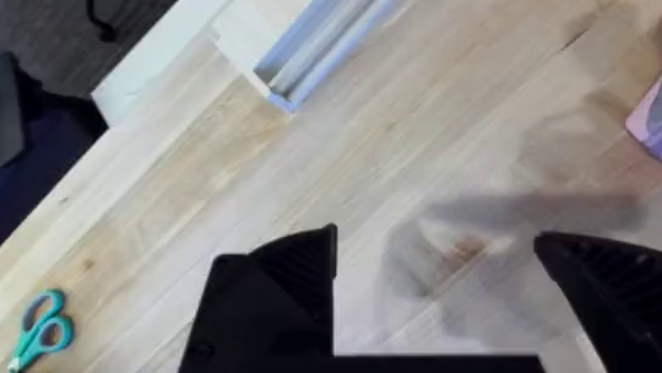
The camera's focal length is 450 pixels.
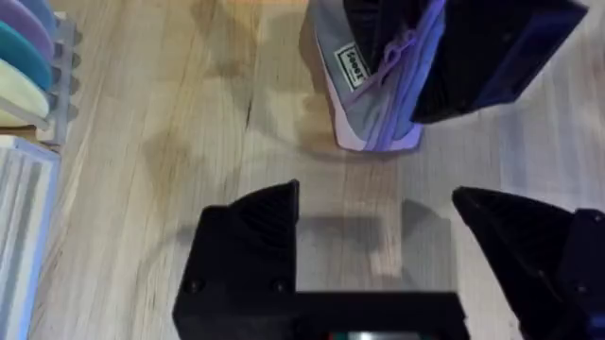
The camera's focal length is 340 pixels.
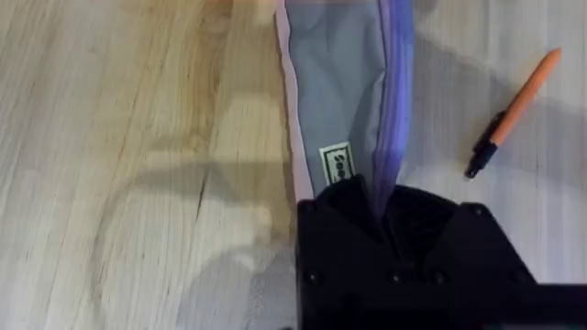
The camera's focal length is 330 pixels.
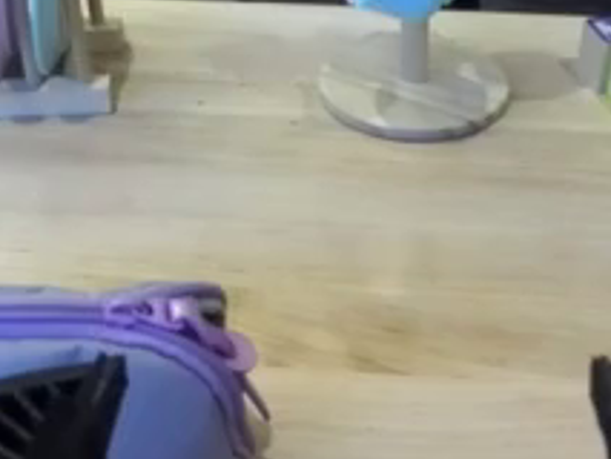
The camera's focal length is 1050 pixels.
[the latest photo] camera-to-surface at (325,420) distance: 0.38 m
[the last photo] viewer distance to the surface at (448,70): 0.57 m
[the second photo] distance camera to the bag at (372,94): 0.25 m
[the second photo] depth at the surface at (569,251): 0.14 m
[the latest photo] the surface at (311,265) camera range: 0.45 m
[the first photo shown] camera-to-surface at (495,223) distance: 0.39 m
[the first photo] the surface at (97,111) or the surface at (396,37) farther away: the surface at (97,111)
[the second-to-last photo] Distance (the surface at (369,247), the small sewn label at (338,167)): 0.10 m
